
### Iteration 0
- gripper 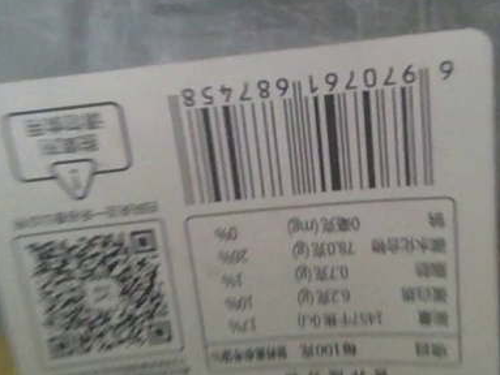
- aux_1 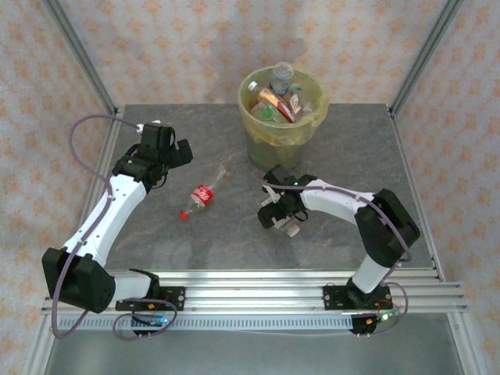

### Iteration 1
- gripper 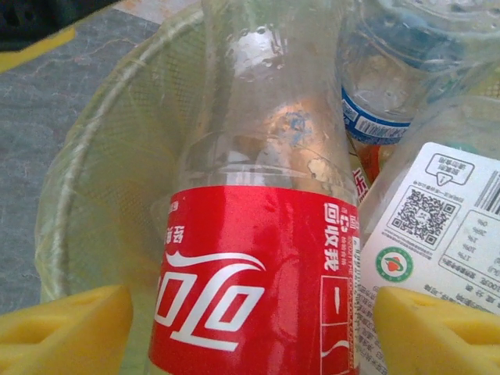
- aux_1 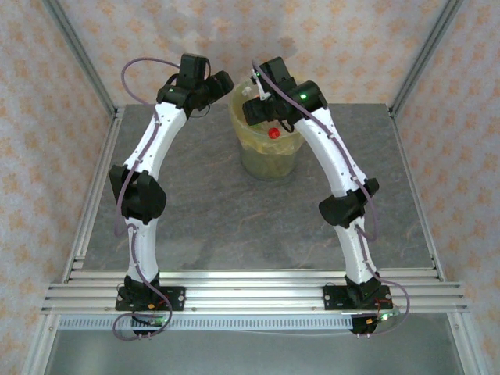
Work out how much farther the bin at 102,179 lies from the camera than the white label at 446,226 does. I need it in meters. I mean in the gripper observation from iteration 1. 0.034
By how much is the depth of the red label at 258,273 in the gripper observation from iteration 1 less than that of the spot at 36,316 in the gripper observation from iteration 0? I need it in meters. 0.052
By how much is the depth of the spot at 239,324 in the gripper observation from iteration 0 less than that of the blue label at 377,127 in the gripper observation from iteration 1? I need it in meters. 0.038
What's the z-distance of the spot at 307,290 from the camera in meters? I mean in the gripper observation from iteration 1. 0.074
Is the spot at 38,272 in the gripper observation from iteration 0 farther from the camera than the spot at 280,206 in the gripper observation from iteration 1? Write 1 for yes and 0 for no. 1
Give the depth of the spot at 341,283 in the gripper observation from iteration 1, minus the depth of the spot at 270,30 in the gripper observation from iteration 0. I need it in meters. -0.025
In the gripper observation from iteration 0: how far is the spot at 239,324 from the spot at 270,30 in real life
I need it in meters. 0.067
